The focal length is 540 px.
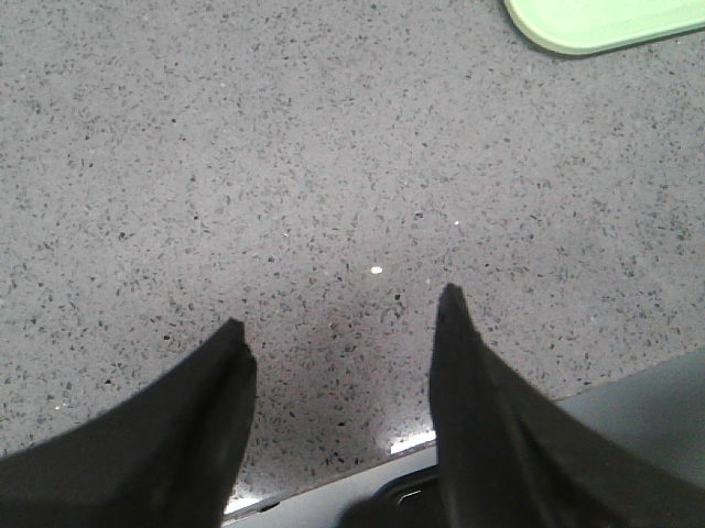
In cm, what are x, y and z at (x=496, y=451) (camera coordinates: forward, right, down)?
(8.4, 2.2, 3.3)

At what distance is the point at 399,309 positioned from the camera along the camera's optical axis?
0.793 feet

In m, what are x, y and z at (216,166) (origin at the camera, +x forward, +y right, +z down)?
(0.259, -0.066, -0.035)

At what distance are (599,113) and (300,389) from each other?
203mm

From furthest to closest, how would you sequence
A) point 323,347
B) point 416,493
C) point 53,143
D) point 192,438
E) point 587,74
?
point 587,74
point 53,143
point 323,347
point 416,493
point 192,438

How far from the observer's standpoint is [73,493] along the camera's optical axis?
0.06 meters

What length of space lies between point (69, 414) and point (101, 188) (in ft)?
0.33

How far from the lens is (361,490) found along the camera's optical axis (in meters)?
0.21

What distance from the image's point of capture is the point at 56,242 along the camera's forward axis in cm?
24.4

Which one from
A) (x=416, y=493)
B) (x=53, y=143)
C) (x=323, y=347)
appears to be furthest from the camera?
(x=53, y=143)

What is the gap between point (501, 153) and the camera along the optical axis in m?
0.27

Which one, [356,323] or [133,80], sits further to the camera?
[133,80]

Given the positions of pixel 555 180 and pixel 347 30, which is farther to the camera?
pixel 347 30

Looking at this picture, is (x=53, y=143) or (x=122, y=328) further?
(x=53, y=143)

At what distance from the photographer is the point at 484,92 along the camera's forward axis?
28.0 cm

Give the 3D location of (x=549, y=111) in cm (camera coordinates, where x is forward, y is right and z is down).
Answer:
(27.8, 10.0, -6.6)

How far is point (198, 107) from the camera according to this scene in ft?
0.88

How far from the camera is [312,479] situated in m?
0.22

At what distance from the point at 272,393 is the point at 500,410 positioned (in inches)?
6.26

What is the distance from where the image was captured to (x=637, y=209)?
0.26 meters

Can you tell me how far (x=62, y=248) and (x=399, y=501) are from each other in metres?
0.18

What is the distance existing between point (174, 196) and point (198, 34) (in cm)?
9.1

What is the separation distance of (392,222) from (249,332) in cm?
8.2
